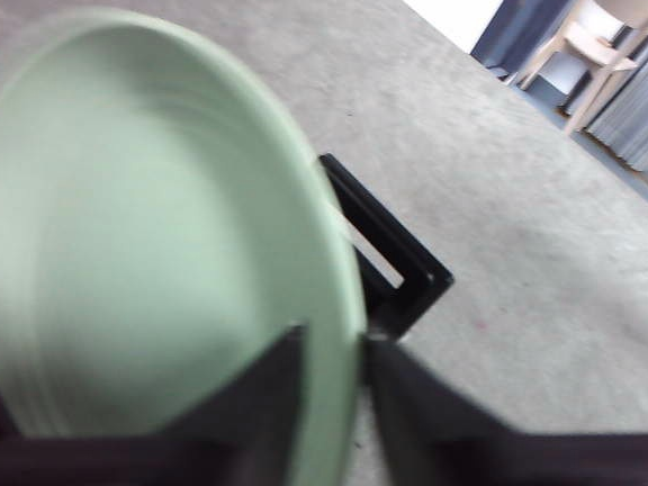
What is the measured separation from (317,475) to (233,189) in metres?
0.088

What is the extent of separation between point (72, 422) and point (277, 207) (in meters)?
0.103

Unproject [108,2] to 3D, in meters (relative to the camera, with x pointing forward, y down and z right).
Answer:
(0.500, -0.234, -0.209)

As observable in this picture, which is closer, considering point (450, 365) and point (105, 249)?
point (105, 249)

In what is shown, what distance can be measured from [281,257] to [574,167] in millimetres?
658

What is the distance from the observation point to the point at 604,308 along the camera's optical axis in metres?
0.498

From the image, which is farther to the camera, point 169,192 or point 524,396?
point 524,396

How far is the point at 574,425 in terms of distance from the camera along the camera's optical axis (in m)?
0.380

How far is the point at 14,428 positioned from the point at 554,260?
0.484 m

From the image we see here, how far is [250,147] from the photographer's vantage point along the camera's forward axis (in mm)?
156

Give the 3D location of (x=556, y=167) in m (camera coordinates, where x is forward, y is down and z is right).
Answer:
(0.672, -0.101, 0.308)

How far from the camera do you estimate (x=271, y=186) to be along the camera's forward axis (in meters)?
0.155

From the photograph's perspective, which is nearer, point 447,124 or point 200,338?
point 200,338

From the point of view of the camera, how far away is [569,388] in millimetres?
405

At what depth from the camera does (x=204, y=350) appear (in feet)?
0.534

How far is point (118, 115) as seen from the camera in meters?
0.165

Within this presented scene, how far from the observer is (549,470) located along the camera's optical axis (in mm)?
52

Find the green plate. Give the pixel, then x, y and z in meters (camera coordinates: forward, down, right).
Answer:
(137, 245), at (0.168, 0.001, -0.060)
